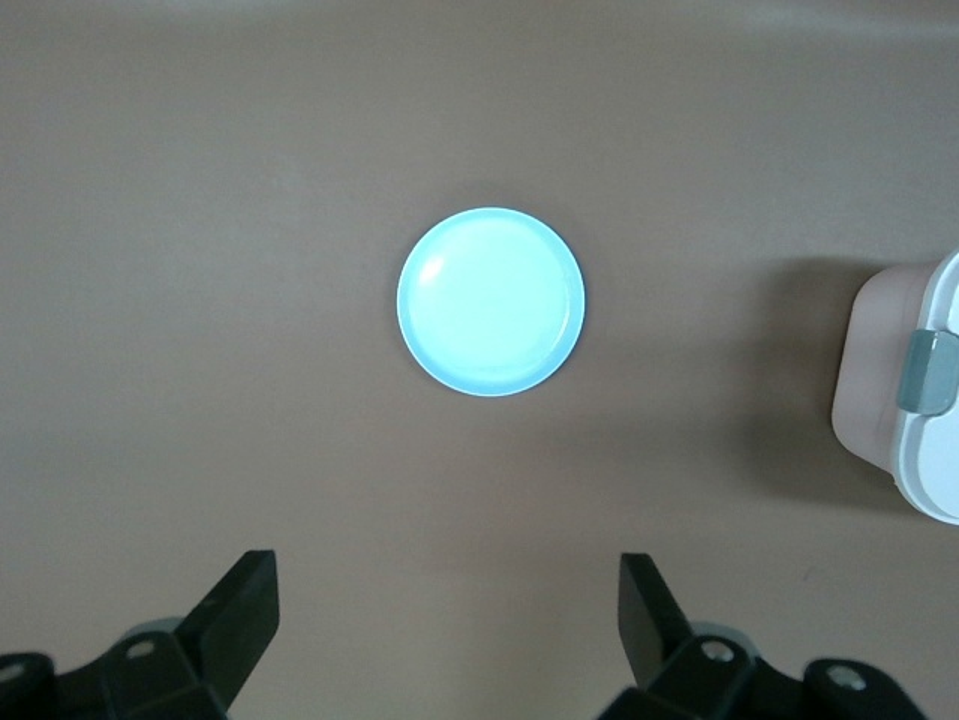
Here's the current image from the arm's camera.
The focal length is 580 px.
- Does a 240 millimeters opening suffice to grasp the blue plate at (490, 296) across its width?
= yes
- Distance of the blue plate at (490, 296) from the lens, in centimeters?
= 58.8
